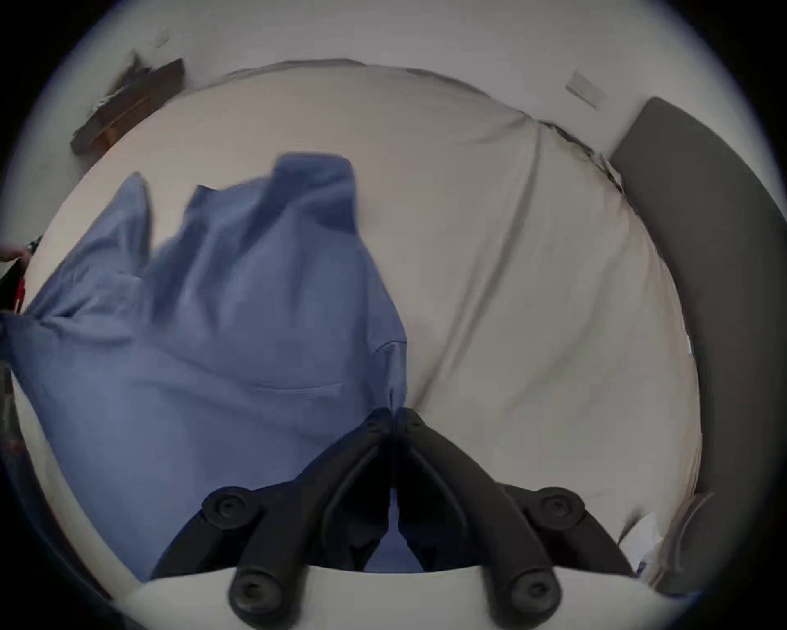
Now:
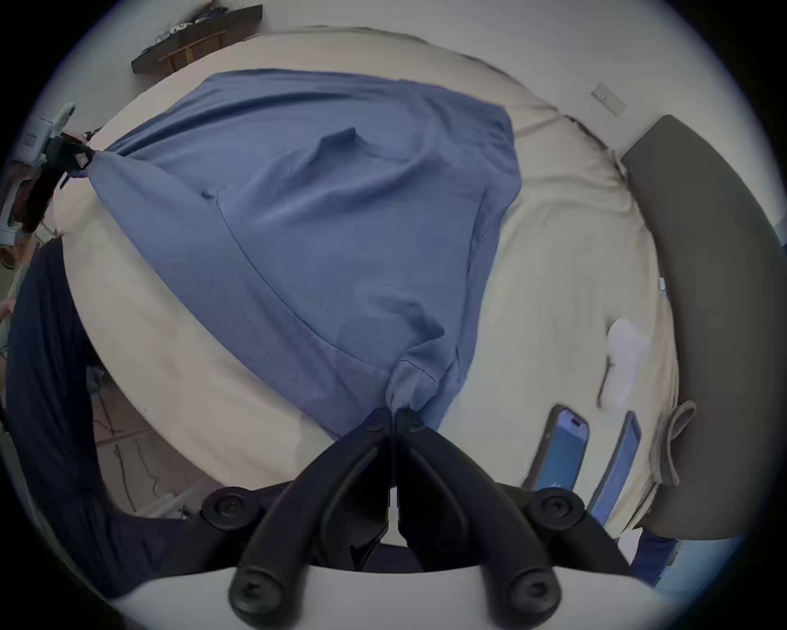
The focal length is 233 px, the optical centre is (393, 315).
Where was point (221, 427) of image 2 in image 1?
out of view
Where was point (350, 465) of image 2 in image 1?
on the gripper
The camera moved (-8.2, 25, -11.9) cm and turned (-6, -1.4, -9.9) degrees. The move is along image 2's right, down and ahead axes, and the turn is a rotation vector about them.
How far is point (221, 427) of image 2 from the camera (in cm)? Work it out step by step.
Same point in image 1: out of view, so can't triangulate
Depth by eye ≈ 12.0 cm
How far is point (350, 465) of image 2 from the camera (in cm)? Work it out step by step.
Same point in image 1: it moves with the camera, so can't triangulate
Depth by eye ≈ 6.6 cm
